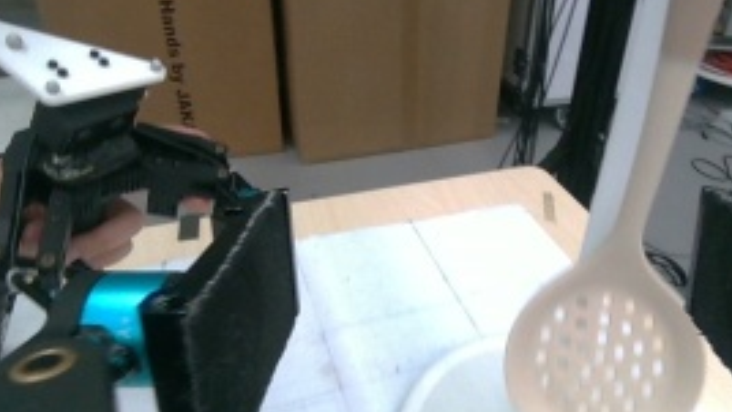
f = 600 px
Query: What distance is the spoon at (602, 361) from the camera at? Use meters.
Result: 0.303 m.
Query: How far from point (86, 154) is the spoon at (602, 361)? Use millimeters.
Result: 293 mm.
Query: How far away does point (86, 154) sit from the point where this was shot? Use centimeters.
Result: 32.8 cm.
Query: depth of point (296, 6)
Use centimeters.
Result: 172.2 cm.
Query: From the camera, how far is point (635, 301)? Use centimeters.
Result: 29.1 cm.
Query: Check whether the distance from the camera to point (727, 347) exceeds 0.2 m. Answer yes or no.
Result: No.
